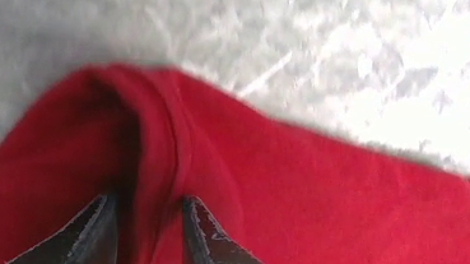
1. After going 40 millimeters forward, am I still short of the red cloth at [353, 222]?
Nope.
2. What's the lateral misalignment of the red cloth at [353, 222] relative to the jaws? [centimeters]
Approximately 8.1 centimeters to the right.
